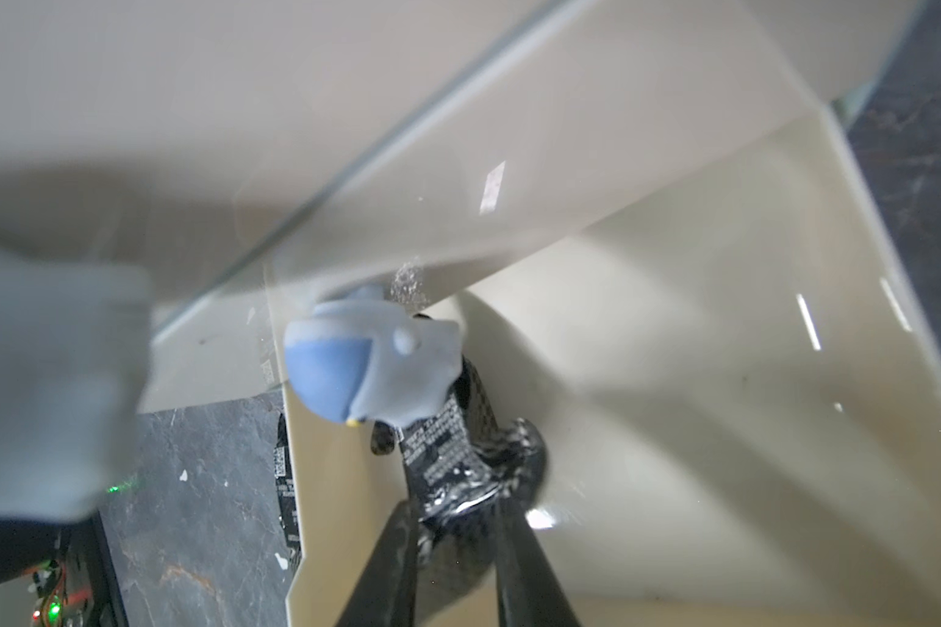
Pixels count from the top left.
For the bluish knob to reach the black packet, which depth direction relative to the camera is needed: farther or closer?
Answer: farther
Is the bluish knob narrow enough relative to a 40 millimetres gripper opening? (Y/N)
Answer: Y
